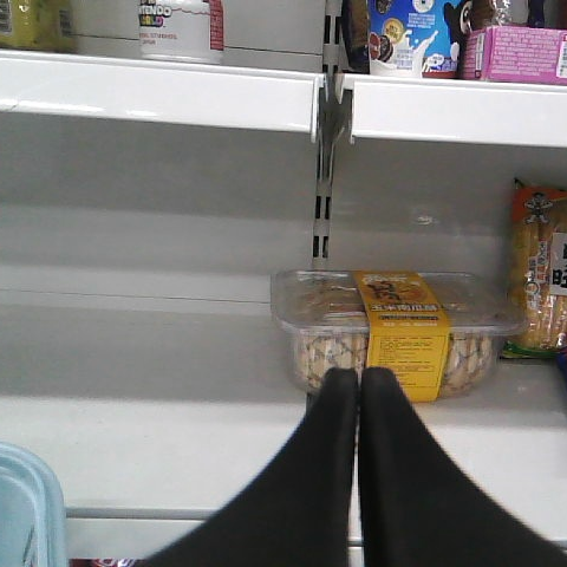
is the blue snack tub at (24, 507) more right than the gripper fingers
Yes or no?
No.
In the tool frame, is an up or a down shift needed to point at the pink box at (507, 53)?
Up.
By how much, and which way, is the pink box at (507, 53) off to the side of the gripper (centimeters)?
Right 9.7 centimeters.
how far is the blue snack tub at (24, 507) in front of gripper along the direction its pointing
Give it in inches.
6.2 inches.
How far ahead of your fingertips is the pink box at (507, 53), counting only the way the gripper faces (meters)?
0.305 meters.
